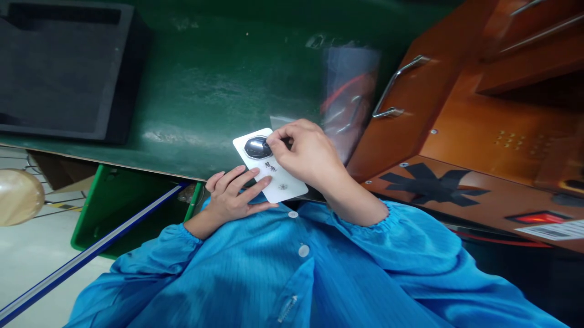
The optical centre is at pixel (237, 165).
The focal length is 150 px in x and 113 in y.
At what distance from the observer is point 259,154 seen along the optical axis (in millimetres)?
256

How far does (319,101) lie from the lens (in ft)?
0.848

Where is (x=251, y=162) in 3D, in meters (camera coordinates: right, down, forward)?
(0.024, -0.007, 0.259)

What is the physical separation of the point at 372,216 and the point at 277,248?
0.140 meters

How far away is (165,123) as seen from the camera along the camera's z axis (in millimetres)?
263

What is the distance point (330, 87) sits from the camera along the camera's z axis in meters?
0.258

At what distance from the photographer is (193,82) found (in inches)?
10.50

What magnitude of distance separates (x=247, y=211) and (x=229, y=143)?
0.563ft

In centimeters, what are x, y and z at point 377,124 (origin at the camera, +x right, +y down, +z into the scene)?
(21.8, -8.7, 23.0)

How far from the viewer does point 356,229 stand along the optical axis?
0.193m

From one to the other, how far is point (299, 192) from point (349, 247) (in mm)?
135

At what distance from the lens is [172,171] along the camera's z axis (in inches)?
10.40

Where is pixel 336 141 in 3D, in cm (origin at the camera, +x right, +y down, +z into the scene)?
(19.5, -6.5, 29.2)

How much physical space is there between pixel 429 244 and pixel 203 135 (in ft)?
1.102

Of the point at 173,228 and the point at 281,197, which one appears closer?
the point at 281,197

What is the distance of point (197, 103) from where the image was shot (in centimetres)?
26.3

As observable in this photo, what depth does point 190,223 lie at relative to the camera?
29.6 cm

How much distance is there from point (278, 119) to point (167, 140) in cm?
20.4

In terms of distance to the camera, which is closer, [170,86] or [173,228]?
[170,86]

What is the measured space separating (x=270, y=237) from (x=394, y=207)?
0.580 ft
